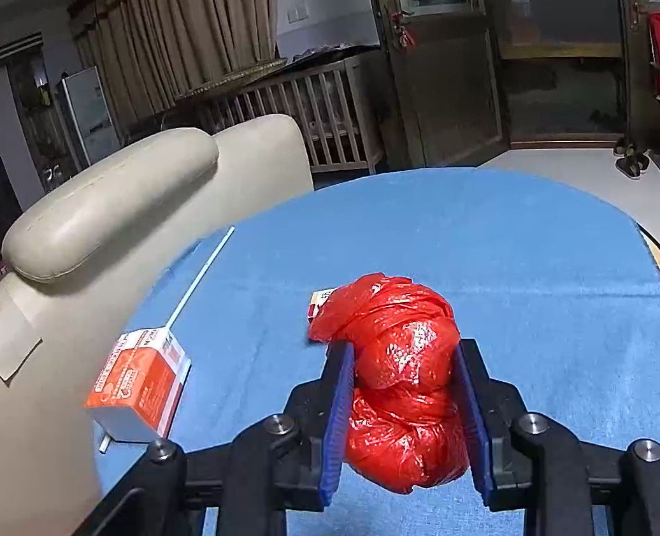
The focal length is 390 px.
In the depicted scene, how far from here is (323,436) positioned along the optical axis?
3.25 inches

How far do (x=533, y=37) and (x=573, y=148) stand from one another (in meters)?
0.82

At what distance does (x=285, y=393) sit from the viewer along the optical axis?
419 mm

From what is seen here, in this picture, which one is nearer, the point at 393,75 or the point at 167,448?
the point at 167,448

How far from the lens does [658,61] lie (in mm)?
1468

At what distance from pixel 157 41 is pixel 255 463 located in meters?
3.99

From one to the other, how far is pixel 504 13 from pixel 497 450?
2.79m

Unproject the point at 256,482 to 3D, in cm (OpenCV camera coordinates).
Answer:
(-1.6, 4.2, 6.9)

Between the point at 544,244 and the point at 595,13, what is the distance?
2442 millimetres

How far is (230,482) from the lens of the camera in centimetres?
6.8

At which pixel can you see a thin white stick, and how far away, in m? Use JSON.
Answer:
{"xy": [201, 273], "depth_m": 0.719}

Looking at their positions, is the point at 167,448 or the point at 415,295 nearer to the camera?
the point at 167,448

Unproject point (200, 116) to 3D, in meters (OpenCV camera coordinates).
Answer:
(-0.976, -1.070, 2.586)

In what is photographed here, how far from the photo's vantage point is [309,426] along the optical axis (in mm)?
87

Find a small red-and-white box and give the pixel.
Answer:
(318, 301)

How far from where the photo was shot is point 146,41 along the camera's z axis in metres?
3.03

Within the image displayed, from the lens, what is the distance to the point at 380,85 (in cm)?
215.8

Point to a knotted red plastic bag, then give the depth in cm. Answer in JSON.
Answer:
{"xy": [403, 387], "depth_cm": 11.4}

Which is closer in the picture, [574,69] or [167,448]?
[167,448]

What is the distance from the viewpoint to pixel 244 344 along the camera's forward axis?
1.678 ft

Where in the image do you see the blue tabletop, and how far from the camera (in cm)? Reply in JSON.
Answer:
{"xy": [527, 273], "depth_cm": 45.9}

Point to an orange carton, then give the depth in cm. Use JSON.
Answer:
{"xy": [139, 383], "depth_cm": 39.1}
